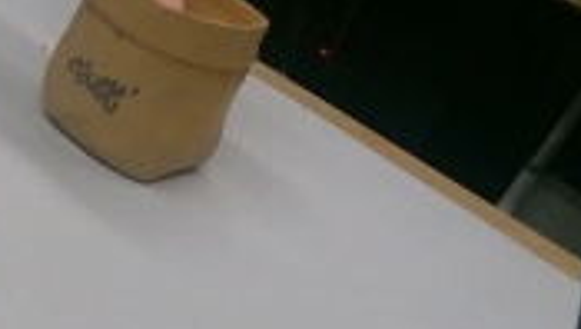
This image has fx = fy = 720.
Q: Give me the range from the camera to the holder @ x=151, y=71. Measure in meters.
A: Somewhere near 0.290 meters.
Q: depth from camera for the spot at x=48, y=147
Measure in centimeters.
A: I'd estimate 30.2 centimeters.
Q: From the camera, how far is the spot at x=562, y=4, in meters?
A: 1.121 meters.
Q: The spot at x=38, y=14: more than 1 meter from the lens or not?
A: No.
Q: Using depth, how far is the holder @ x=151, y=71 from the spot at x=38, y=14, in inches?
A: Straight line: 7.5 inches.
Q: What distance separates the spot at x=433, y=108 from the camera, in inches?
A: Around 70.7 inches.
